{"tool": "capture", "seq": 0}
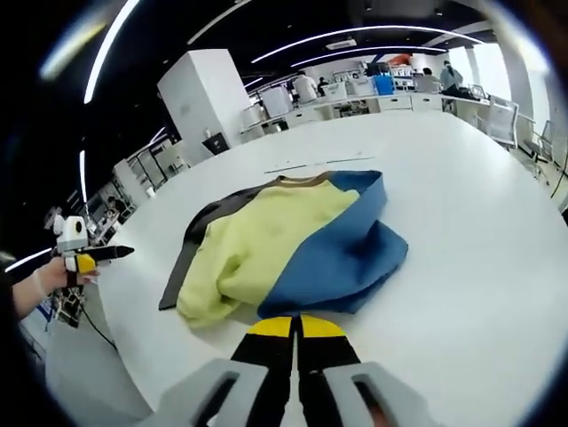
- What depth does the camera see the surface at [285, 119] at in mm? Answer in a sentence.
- By my estimate, the surface at [285, 119] is 2089 mm from the camera.
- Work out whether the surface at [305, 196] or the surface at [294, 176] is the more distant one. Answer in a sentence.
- Checking the surface at [305, 196] against the surface at [294, 176], the farther from the camera turns out to be the surface at [294, 176].
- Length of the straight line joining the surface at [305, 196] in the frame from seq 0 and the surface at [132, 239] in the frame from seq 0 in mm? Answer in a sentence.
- Between the surface at [305, 196] in the frame from seq 0 and the surface at [132, 239] in the frame from seq 0, the distance is 773 mm.
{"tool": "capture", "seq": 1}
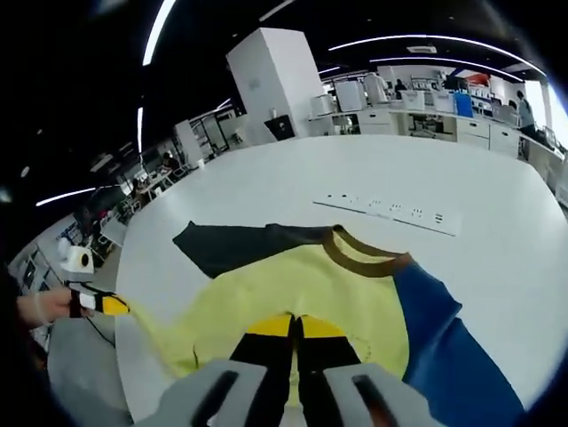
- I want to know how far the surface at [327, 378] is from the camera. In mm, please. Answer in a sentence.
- The estimated depth of the surface at [327, 378] from the camera is 50 mm.
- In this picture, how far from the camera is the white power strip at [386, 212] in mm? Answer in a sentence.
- The range from the camera to the white power strip at [386, 212] is 304 mm.
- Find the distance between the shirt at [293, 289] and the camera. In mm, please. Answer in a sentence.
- Measured from the camera, the shirt at [293, 289] is 232 mm away.
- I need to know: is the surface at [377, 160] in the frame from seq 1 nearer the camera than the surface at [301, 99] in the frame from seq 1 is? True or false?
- true
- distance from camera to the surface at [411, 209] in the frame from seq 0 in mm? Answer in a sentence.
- The distance from the camera to the surface at [411, 209] in the frame from seq 0 is 217 mm.
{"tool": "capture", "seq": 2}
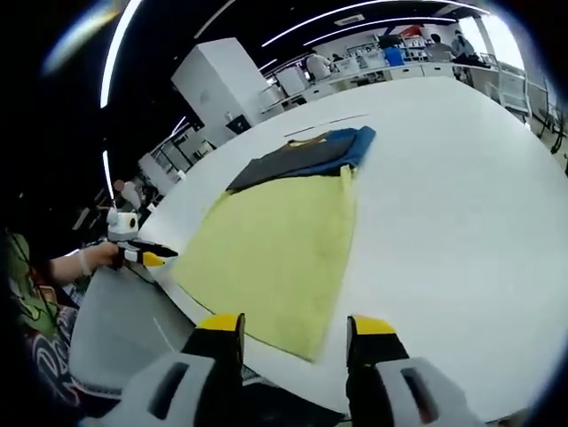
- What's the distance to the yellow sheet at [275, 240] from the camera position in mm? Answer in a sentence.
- The yellow sheet at [275, 240] is at a depth of 237 mm.
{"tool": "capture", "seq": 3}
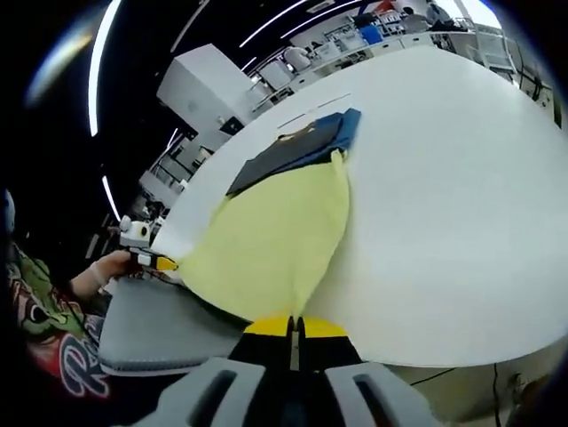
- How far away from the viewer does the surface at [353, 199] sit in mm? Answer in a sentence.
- The distance from the camera to the surface at [353, 199] is 195 mm.
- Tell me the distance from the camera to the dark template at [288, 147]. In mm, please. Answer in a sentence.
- The distance from the camera to the dark template at [288, 147] is 381 mm.
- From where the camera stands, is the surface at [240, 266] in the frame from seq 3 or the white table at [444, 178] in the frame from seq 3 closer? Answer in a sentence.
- Of the surface at [240, 266] in the frame from seq 3 and the white table at [444, 178] in the frame from seq 3, the shallower in depth is the white table at [444, 178] in the frame from seq 3.
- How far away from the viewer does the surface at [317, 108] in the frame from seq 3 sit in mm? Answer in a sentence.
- From where the picture was taken, the surface at [317, 108] in the frame from seq 3 is about 475 mm away.
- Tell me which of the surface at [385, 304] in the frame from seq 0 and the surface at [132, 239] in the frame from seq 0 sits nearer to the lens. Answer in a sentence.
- Between the surface at [385, 304] in the frame from seq 0 and the surface at [132, 239] in the frame from seq 0, the one more in the foreground is the surface at [385, 304] in the frame from seq 0.
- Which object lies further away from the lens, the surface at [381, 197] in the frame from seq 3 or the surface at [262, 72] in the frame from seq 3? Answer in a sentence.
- Out of the surface at [381, 197] in the frame from seq 3 and the surface at [262, 72] in the frame from seq 3, the one further from the camera is the surface at [262, 72] in the frame from seq 3.
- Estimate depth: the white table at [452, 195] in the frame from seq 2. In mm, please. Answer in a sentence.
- In camera coordinates, the white table at [452, 195] in the frame from seq 2 has a depth of 143 mm.
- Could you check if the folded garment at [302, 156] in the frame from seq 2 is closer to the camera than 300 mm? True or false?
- false
